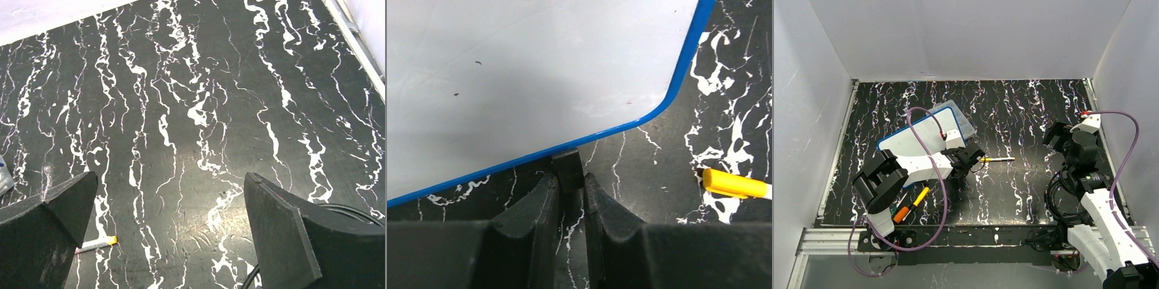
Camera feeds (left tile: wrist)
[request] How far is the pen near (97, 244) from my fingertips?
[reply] 235 millimeters
